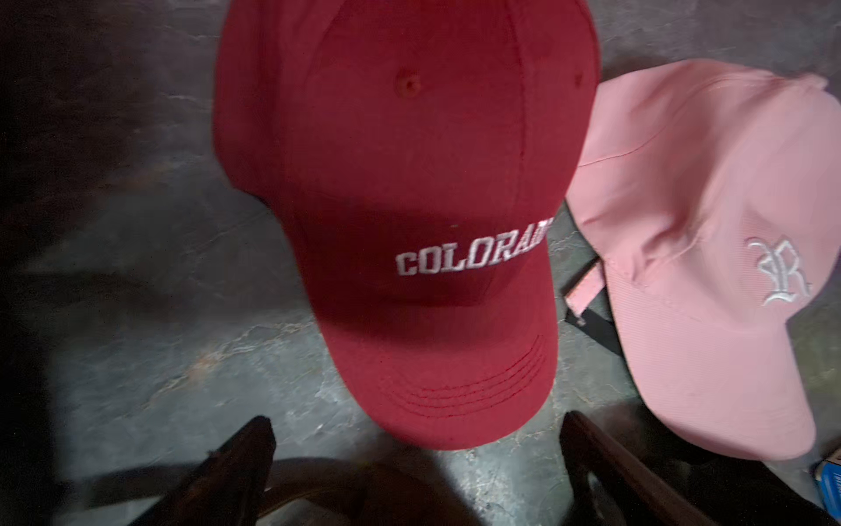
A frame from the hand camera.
Question: If this photo were rotated 180 degrees, would the pink cap at 705,190 end up to the right or left of the red cap at 401,117?
Answer: left

Question: If the pink cap at 705,190 is going to bump into the red cap at 401,117 by moving sideways, it has to move which way in the picture, right or left?
Answer: left

Question: Pulled directly away from the camera, would the pink cap at 705,190 lead the way ahead of the red cap at 401,117?
Answer: yes

